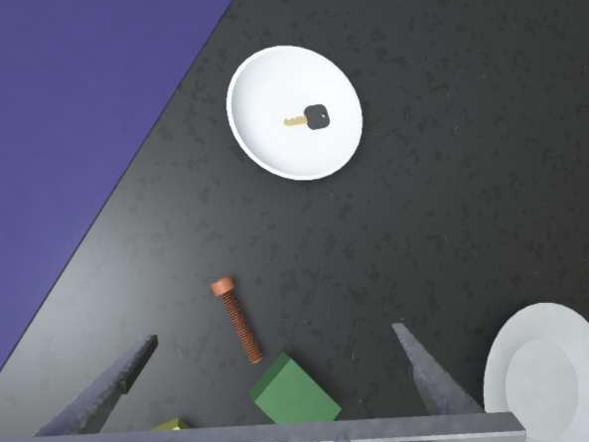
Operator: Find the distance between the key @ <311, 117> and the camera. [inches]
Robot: About 12.2 inches.
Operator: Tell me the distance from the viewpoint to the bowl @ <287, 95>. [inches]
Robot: About 12.3 inches.
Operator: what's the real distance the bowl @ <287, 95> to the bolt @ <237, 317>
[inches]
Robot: About 7.3 inches.
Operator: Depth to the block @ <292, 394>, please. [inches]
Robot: About 10.2 inches.
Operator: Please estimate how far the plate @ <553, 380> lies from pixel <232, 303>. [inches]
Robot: About 12.5 inches.
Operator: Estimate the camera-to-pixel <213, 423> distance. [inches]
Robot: About 10.4 inches.
